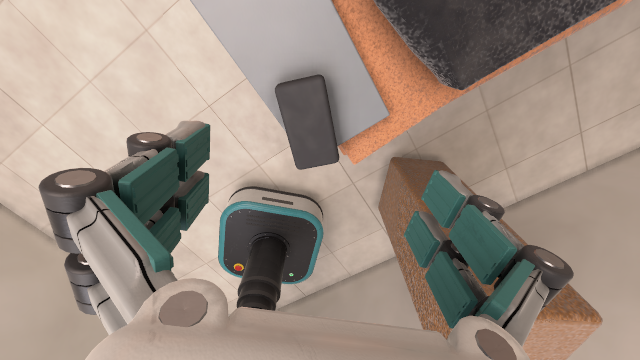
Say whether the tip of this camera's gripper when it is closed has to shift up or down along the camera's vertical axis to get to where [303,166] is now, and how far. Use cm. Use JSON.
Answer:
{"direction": "up", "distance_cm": 2.4}

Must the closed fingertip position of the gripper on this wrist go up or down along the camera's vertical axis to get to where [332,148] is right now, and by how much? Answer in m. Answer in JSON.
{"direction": "up", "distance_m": 0.050}

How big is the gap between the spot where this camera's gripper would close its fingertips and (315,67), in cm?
26.7

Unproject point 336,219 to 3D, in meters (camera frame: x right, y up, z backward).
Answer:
(0.088, -0.210, -1.393)

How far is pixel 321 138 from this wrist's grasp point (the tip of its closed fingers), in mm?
241

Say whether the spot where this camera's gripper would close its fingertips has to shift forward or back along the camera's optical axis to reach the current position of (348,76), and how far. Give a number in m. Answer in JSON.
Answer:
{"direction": "forward", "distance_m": 0.220}

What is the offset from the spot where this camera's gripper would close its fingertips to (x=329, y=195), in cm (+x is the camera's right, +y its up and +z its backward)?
(4.9, -7.5, -117.2)

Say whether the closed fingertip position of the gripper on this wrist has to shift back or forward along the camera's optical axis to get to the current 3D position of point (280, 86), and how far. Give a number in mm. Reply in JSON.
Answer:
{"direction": "forward", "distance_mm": 200}

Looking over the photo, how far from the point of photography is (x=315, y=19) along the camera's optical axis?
1.103ft

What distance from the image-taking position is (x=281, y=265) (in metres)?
1.093

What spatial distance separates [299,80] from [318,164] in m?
0.124

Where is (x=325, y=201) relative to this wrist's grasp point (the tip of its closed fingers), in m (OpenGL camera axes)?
(0.029, -0.107, -1.189)

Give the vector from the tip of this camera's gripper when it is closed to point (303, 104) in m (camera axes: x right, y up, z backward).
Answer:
(-0.022, 0.106, -0.209)

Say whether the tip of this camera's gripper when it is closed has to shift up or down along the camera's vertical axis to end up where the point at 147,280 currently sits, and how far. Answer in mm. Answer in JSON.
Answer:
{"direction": "down", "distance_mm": 18}

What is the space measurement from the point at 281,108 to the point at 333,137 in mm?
84

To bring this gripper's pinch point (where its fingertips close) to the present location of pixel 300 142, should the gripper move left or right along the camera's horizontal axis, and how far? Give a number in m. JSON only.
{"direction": "left", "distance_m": 0.028}

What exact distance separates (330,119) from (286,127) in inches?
2.51

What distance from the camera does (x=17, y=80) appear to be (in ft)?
3.425

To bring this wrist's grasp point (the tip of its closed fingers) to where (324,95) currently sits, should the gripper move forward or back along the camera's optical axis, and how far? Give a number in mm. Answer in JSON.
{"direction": "forward", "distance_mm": 204}

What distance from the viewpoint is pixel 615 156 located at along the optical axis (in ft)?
4.067
